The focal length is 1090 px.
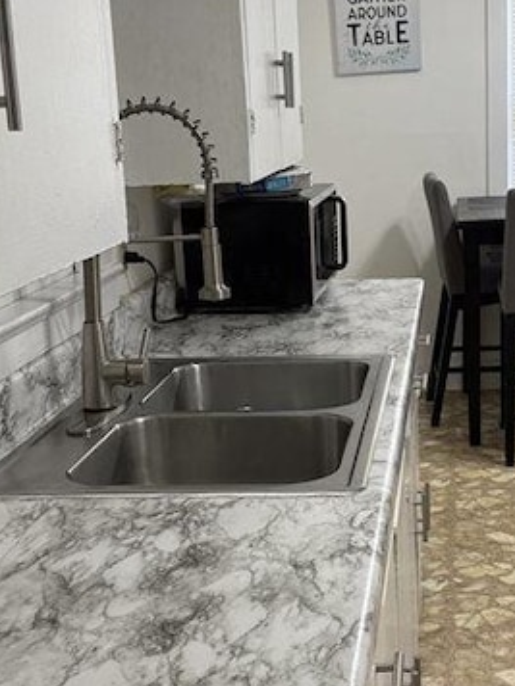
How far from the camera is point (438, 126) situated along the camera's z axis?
5008 mm

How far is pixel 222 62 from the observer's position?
215 cm

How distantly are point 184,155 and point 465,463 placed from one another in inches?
94.6

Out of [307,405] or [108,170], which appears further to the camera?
[307,405]

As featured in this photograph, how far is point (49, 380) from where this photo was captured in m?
1.86

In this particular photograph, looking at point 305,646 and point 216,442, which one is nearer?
point 305,646

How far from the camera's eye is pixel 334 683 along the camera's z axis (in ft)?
3.14

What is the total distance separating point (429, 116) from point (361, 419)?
3.53 m

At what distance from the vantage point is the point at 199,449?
1888 mm

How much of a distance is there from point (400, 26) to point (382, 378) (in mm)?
3352

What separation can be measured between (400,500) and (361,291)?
3.96ft

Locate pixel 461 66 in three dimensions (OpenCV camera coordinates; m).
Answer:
(0.94, -1.27, 4.94)

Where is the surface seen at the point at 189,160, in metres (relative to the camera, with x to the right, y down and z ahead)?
(-0.13, -0.36, 2.16)

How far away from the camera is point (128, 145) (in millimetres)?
2163

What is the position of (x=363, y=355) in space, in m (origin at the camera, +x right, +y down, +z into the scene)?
(0.21, 0.02, 2.14)

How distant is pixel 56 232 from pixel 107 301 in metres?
1.12

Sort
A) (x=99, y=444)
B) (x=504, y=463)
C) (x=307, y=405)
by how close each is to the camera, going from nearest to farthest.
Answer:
(x=99, y=444) < (x=307, y=405) < (x=504, y=463)

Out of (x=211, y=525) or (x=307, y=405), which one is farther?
(x=307, y=405)

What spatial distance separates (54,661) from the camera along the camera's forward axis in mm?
1025

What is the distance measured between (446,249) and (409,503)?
2.61m

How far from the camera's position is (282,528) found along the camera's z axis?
132 cm

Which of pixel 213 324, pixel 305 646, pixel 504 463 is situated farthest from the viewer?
pixel 504 463

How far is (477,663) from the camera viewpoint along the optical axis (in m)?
2.74
